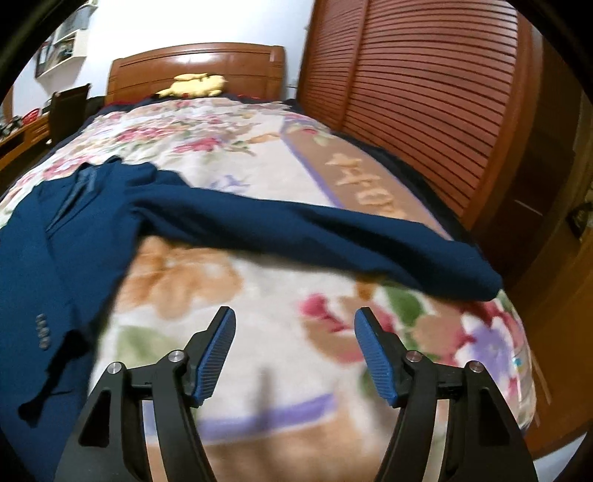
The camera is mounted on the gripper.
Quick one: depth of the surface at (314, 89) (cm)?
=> 110.0 cm
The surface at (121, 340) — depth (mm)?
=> 122 mm
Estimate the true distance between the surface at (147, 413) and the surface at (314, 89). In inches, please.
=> 57.8 in
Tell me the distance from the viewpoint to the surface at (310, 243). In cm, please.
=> 19.2 cm
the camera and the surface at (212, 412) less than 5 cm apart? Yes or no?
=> no
